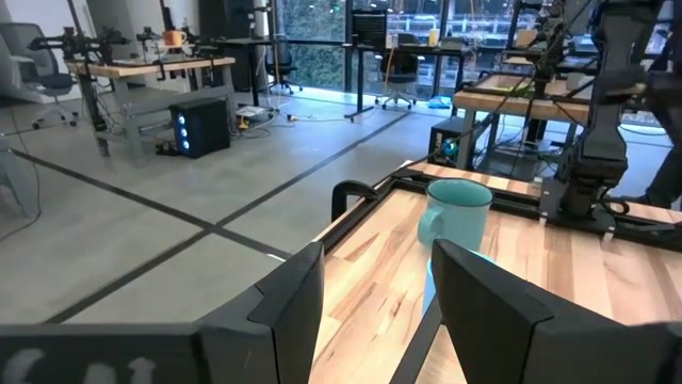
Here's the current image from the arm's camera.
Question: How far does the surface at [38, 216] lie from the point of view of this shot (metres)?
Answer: Looks like 2.32 m.

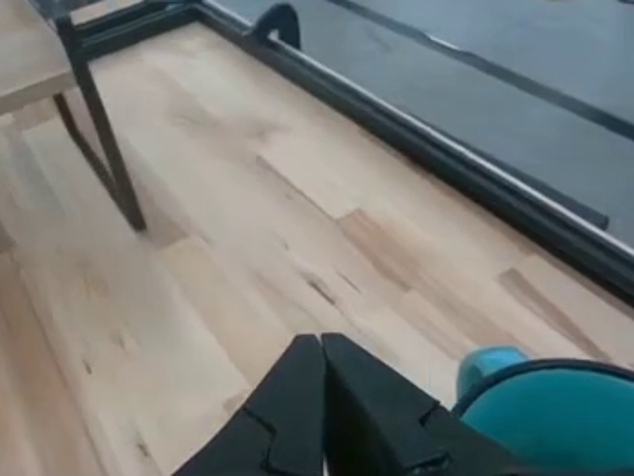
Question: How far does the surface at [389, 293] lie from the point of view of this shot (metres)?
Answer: Looks like 0.41 m.

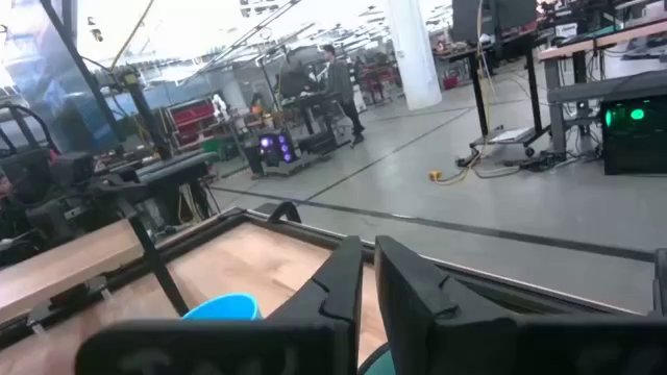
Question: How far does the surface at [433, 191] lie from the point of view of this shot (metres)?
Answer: Looks like 2.81 m.

